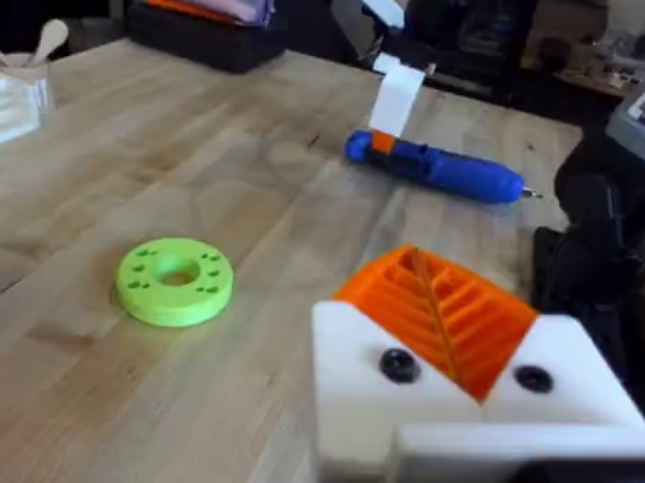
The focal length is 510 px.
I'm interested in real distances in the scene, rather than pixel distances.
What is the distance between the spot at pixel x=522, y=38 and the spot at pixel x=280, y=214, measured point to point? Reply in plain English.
127.3 centimetres
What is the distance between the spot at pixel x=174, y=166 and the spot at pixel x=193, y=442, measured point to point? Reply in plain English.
34.3 centimetres
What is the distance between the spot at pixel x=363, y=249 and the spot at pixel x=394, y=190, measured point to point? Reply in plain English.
13.4 centimetres
